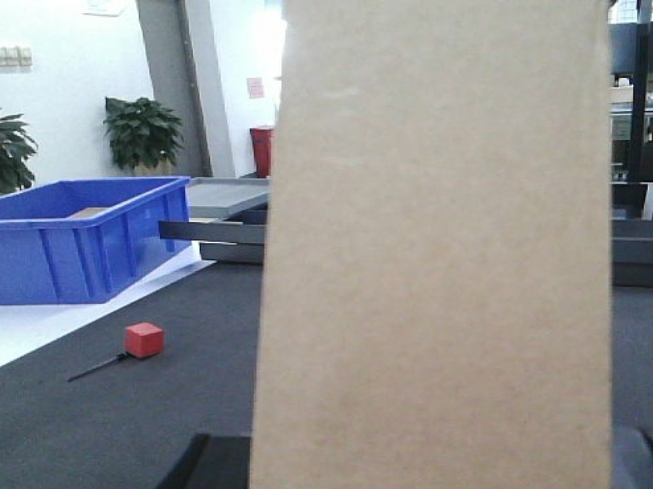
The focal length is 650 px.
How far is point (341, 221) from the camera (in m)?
0.089
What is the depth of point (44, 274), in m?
1.143
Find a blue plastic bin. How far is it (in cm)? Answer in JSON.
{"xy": [85, 238], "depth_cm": 112.2}
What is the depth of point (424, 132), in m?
0.088
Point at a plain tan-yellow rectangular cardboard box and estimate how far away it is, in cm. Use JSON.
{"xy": [435, 319], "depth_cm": 8.7}
